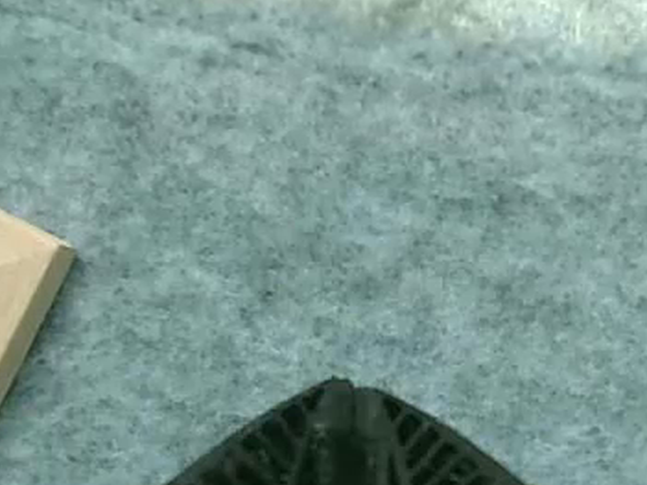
> Looking at this photo, what's the depth of the point at [445, 209]?
approximately 15.2cm
> How long would a straight line from the point at [423, 432] to the point at [319, 82] be?
approximately 7.3cm
> Nearer to camera: the point at [319, 82], or the point at [266, 449]?
the point at [266, 449]
> What distance is there between the point at [421, 74] and the point at [266, 449]?
approximately 7.7cm
> Is the distance from the camera to the point at [423, 432] smaller than the distance from the camera to the point at [188, 142]?
yes
